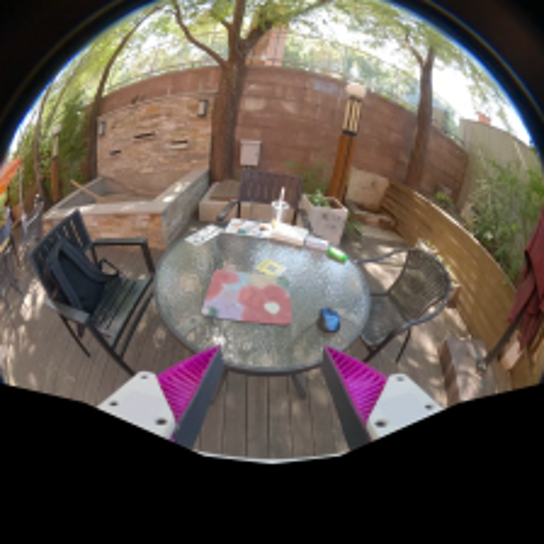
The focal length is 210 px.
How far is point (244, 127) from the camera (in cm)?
295.4
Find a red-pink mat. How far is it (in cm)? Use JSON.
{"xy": [244, 297], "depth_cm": 64.2}
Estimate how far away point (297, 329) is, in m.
0.578
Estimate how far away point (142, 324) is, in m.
1.293
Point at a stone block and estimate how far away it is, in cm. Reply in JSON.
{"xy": [146, 207], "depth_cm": 174.5}
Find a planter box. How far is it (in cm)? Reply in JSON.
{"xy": [324, 219], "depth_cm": 212.4}
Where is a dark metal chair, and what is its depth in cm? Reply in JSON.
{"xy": [125, 307], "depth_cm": 86.7}
